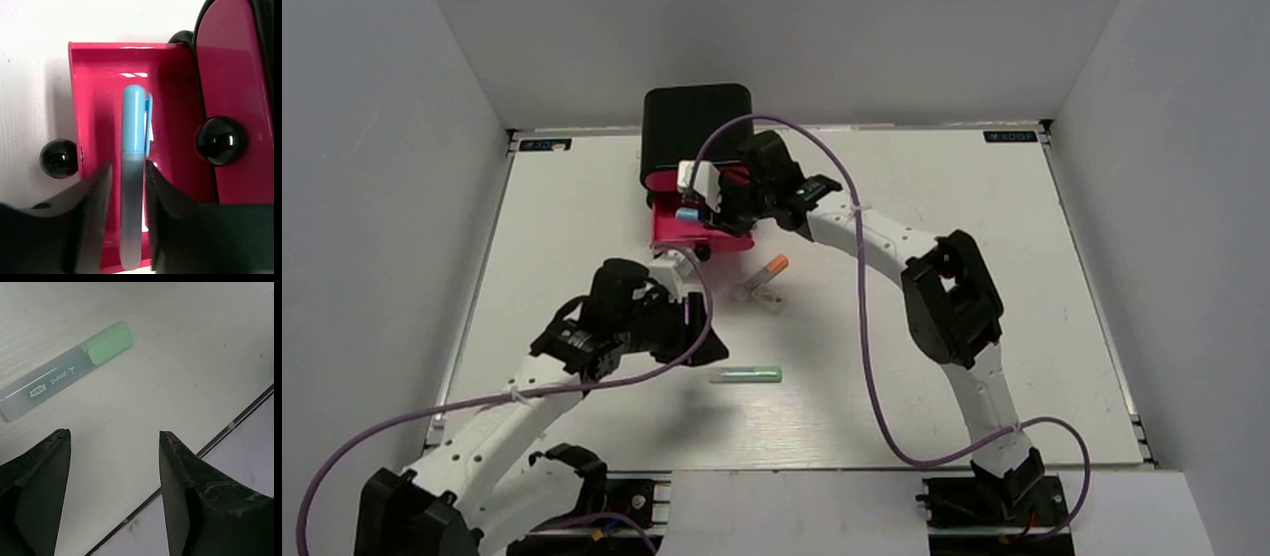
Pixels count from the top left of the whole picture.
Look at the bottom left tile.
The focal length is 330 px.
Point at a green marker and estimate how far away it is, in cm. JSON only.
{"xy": [64, 372], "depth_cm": 24.2}
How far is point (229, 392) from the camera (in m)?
0.363
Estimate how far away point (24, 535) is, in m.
0.085
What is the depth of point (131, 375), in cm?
28.8
